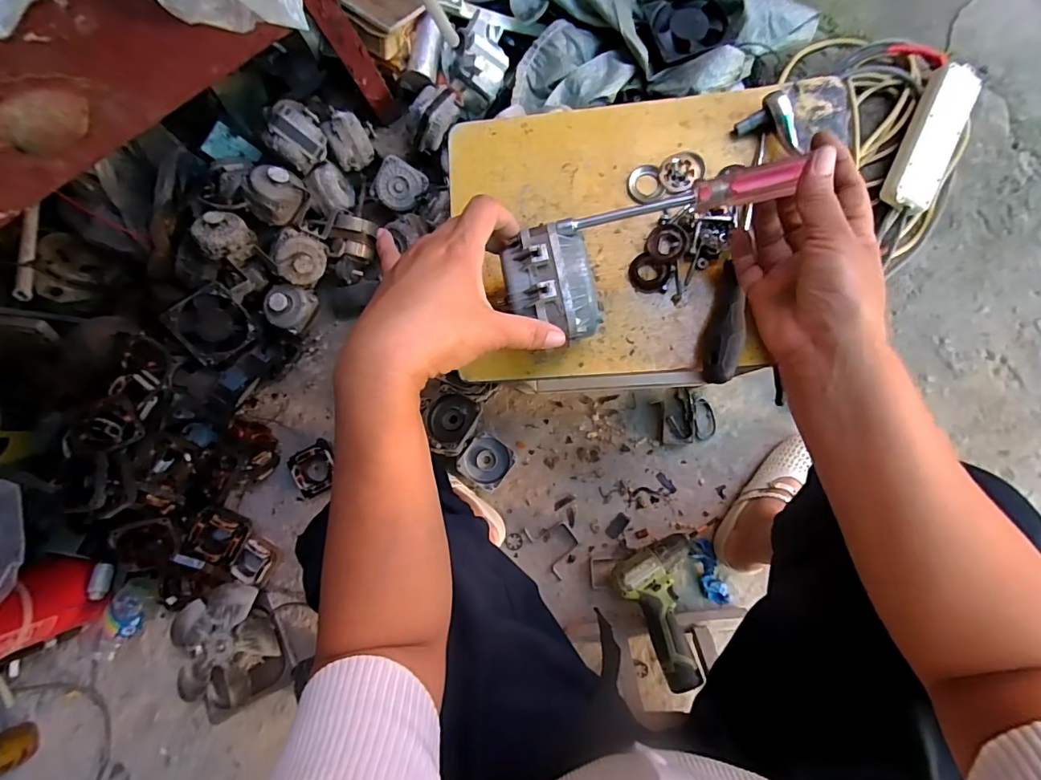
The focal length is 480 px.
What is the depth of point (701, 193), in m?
0.32
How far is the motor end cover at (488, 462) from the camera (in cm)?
84.6
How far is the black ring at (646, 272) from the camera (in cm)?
40.9
